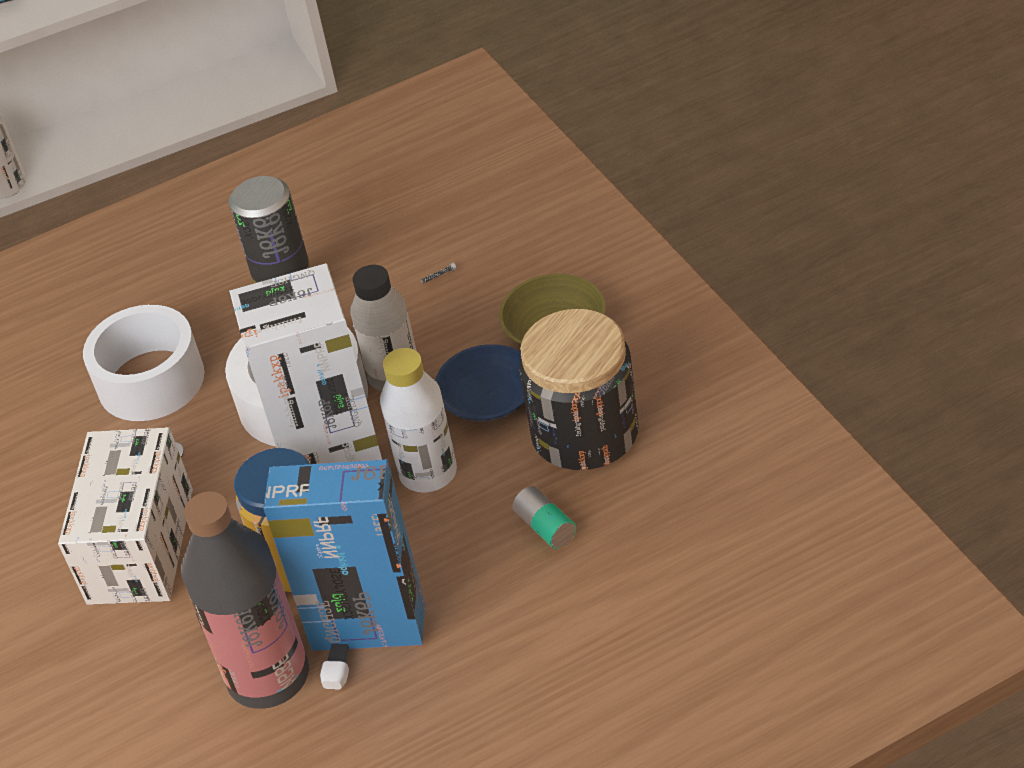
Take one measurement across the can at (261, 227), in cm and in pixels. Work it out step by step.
True size ≈ 5.1 cm
Edges: (239, 234), (296, 218)
Apparent size = √((296 - 239)² + (234 - 218)²) = 59 px
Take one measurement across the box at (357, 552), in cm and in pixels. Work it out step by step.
True size ≈ 9.3 cm
Edges: (285, 571), (408, 539)
Apparent size = √((408 - 285)² + (571 - 539)²) = 127 px
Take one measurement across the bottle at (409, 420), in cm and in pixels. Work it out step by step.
True size ≈ 4.7 cm
Edges: (386, 427), (444, 412)
Apparent size = √((444 - 386)² + (427 - 412)²) = 60 px
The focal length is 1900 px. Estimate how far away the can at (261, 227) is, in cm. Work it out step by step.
Distance from the camera = focal length × true size / apparent size = 1900 × 5.1 / 59 = 164.2 cm
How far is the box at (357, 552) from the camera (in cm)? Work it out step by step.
Distance from the camera = focal length × true size / apparent size = 1900 × 9.3 / 127 = 139.1 cm
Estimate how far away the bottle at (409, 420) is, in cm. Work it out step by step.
Distance from the camera = focal length × true size / apparent size = 1900 × 4.7 / 60 = 148.8 cm
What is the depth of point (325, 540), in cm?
135.6
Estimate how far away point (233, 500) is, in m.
1.57
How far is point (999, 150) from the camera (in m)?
3.00
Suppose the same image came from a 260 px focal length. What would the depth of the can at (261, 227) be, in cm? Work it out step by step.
Distance from the camera = focal length × true size / apparent size = 260 × 5.1 / 59 = 22.5 cm
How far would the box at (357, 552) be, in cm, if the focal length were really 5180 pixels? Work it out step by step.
Distance from the camera = focal length × true size / apparent size = 5180 × 9.3 / 127 = 379.3 cm
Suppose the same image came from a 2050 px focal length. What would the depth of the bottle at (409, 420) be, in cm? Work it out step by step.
Distance from the camera = focal length × true size / apparent size = 2050 × 4.7 / 60 = 160.6 cm
